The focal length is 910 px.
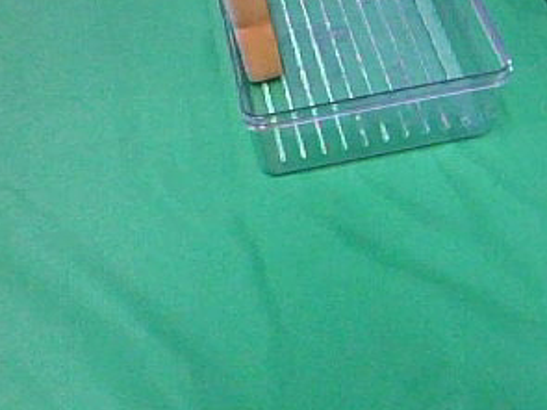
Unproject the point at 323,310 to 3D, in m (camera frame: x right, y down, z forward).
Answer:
(0.023, 0.047, 0.413)

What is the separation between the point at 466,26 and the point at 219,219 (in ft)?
0.55

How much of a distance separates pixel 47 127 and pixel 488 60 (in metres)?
0.23

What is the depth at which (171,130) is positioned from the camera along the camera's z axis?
48.7 cm

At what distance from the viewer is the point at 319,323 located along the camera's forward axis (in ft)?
1.34

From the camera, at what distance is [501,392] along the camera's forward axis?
1.253ft

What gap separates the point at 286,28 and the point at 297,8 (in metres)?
0.02

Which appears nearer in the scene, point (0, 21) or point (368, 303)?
point (368, 303)

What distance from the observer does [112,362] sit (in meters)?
0.41

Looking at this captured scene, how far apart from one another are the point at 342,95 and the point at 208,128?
0.243 ft

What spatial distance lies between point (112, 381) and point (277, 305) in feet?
0.25

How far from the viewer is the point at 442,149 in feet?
1.52

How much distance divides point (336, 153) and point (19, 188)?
0.16 metres

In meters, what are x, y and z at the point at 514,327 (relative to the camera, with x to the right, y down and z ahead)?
(0.106, 0.054, 0.399)

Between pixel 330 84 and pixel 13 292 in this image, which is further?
pixel 330 84

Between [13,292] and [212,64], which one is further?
[212,64]

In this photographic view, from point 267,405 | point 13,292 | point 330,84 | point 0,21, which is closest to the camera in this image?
point 267,405

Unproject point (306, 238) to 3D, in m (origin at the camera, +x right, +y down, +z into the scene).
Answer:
(0.016, 0.016, 0.437)

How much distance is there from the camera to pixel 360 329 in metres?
0.41

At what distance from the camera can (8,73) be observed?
523 millimetres

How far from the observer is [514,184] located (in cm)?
44.6

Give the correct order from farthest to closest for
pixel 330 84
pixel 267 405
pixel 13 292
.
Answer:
pixel 330 84 > pixel 13 292 > pixel 267 405

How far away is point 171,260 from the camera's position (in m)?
0.44
